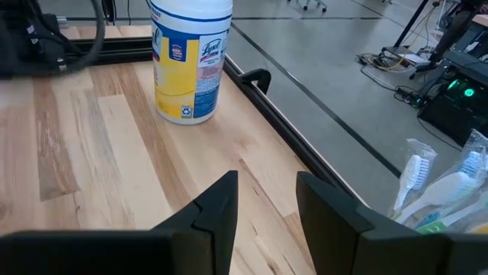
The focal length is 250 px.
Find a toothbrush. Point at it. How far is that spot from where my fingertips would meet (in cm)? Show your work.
Where the fingertips would meet: pixel (268, 180), depth ≈ 10.9 cm
Toothbrush: pixel (443, 191), depth ≈ 20.4 cm
Ahead = object depth - fingertip depth = 20.4 - 10.9 = 9.5 cm
Right of the fingertips ≈ 15.5 cm
Down from the fingertips ≈ 2.6 cm
Distance = sqrt(ahead^2 + right^2 + down^2) = sqrt(9.5^2 + 15.5^2 + 2.6^2) = 18.4 cm
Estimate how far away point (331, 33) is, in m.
3.42
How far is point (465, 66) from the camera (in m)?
2.08
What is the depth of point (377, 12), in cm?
461.5
